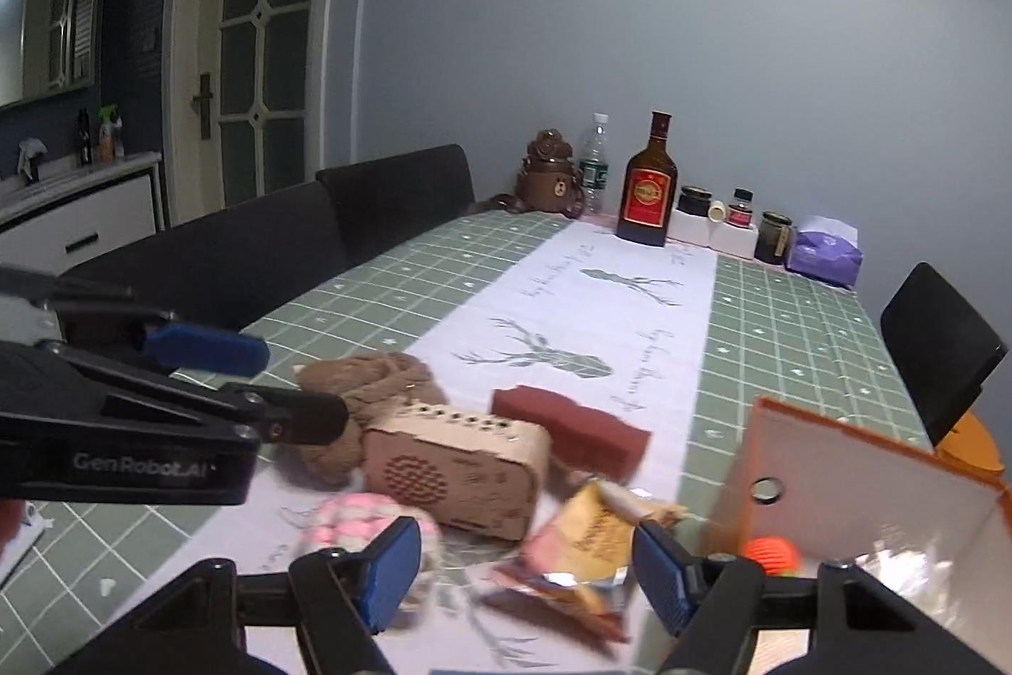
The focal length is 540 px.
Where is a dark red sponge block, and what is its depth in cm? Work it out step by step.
Location: (594, 441)
Endpoints: (492, 402), (640, 460)
Span in the image = sqrt((640 - 492)^2 + (460 - 402)^2) = 159 px
True span ≈ 11.9 cm
Distance from the camera = focal length * true span / span in the image = 540 * 11.9 / 159 = 40.4 cm
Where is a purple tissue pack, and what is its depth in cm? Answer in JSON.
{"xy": [824, 256], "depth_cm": 91.8}
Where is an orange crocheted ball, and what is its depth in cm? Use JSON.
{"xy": [777, 554], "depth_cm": 30.8}
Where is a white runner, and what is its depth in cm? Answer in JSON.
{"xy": [598, 318], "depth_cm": 66.0}
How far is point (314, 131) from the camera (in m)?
1.25
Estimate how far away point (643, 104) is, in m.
0.97
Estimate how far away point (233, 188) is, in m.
1.59
